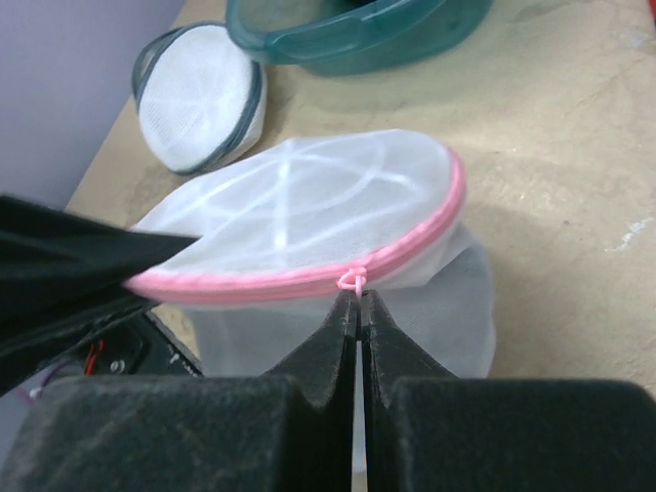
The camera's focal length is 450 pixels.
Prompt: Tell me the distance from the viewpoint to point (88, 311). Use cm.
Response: Roughly 15.4cm

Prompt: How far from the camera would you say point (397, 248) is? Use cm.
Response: Roughly 15.5cm

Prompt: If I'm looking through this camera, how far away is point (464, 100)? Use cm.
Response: Roughly 33.0cm

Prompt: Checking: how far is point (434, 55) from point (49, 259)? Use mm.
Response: Roughly 318mm

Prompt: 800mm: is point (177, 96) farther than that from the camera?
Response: No

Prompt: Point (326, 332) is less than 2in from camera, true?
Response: No

